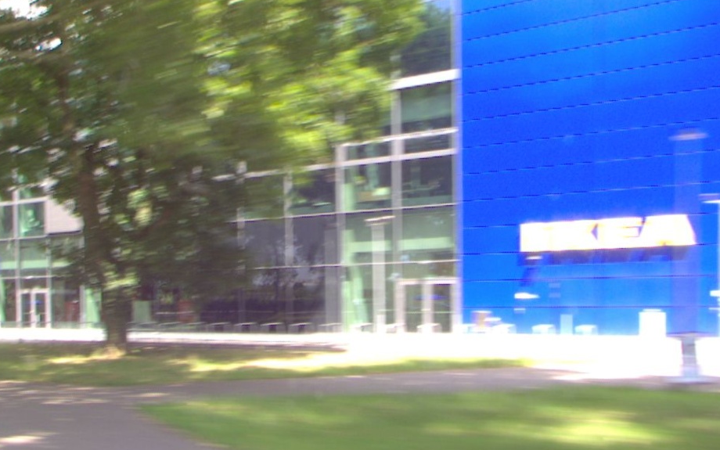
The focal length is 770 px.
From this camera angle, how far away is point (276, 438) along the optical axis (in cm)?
822

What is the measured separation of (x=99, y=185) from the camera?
2706 cm

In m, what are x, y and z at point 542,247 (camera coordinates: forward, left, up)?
(30.38, -6.85, -0.88)

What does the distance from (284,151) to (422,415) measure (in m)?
7.24

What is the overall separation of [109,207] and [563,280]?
1707 centimetres

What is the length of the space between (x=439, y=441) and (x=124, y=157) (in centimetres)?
2391

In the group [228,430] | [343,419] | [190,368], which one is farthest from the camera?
[190,368]

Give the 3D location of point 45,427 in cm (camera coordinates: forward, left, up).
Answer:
(985, 429, -263)

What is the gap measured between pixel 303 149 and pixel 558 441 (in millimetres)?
10788

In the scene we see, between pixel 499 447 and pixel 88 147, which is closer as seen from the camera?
pixel 499 447

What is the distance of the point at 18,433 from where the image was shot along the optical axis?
933cm

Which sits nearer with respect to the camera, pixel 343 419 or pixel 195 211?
pixel 343 419

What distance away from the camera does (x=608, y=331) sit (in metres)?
29.2

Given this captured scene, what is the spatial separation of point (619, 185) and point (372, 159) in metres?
9.93

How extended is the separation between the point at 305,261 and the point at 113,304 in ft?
36.0

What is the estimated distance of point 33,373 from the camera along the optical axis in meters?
19.0

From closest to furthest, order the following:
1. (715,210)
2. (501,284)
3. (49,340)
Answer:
(715,210) → (501,284) → (49,340)

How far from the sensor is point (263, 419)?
9969 millimetres

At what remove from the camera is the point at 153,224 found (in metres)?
26.4

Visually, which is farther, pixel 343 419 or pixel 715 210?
pixel 715 210

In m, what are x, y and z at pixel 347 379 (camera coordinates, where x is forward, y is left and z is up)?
(17.64, 0.31, -3.44)

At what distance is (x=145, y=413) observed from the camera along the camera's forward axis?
447 inches

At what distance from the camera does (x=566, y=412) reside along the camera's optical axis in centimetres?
1022
